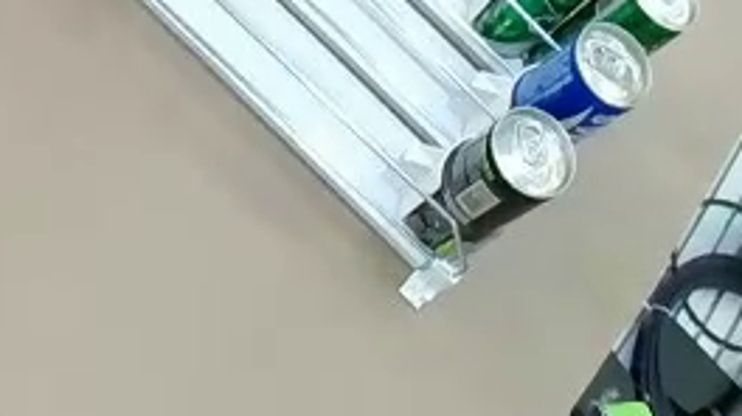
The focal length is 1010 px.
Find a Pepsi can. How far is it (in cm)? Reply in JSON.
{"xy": [597, 77], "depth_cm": 54.1}
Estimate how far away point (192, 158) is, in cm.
61.6
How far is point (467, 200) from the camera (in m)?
0.556
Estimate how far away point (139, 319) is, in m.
0.578
